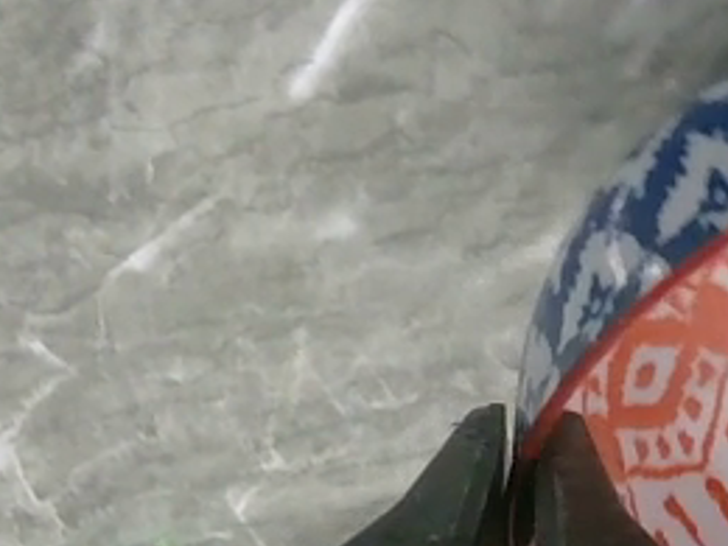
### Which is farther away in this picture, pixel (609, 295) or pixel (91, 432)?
Pixel (91, 432).

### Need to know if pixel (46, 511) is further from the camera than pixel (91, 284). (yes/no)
Yes.

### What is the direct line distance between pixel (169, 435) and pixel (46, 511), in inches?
1.4 inches.

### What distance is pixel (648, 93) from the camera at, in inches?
6.3 inches.

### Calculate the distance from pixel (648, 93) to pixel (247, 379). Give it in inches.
3.6 inches.

